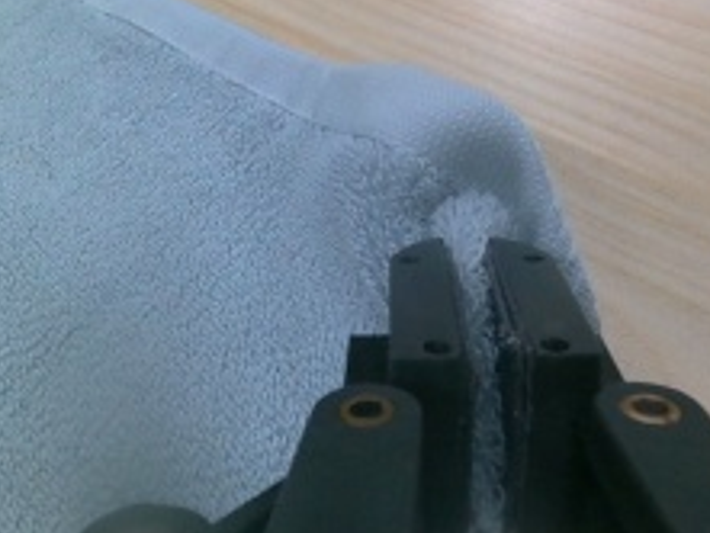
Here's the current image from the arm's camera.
**Question:** What distance is pixel 528,277 from the camera at, in centimetres?
**Answer:** Looks like 9.4 centimeters.

**Question:** Point to the cloth, then give the depth in centimetres.
**Answer:** 14,290, 17.7 centimeters

**Question:** what's the real distance pixel 461,325 to pixel 531,120
(Unit: centimetres)
**Answer:** Just about 10.3 centimeters.

